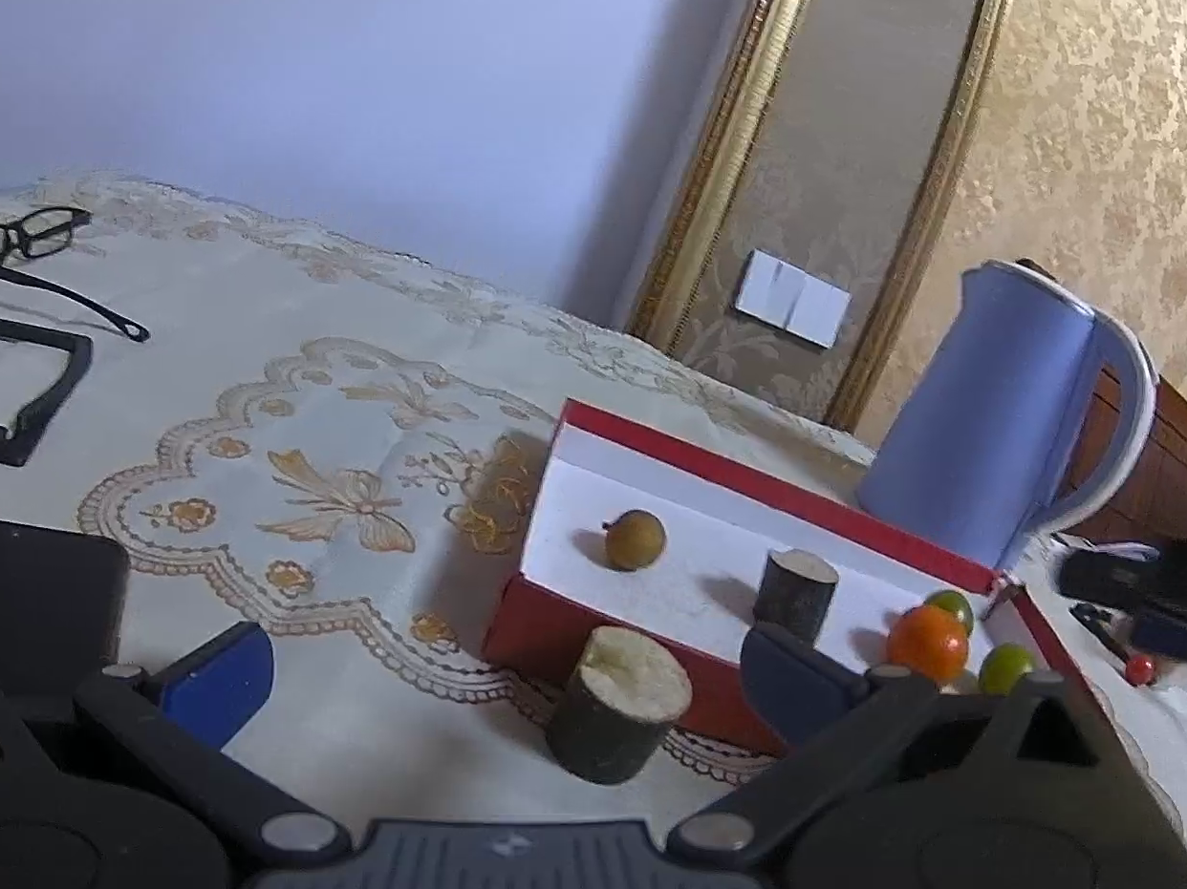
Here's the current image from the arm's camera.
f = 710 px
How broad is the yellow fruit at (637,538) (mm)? 26
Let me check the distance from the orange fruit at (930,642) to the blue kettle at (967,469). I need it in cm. 22.0
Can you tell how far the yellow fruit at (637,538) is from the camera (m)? 0.293
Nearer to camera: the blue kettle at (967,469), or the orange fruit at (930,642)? orange fruit
